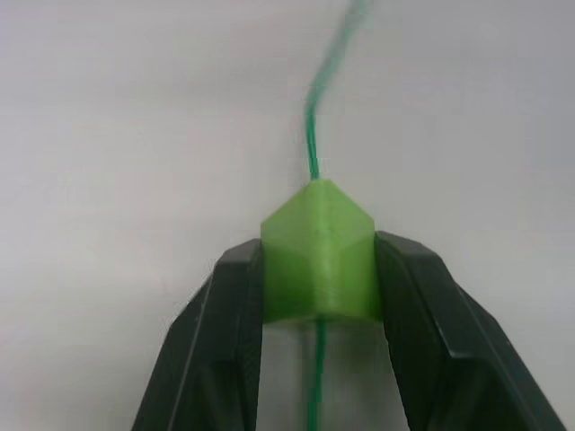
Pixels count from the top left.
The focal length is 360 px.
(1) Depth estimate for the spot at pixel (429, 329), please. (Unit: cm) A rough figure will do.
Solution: 6 cm
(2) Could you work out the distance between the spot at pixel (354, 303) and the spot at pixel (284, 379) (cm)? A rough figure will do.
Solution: 3 cm
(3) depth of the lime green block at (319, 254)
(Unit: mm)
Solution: 79 mm
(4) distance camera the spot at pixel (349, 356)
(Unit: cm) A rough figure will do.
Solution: 9 cm
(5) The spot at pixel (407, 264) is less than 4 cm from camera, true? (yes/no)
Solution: No
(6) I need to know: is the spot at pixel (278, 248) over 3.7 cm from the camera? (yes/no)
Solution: Yes
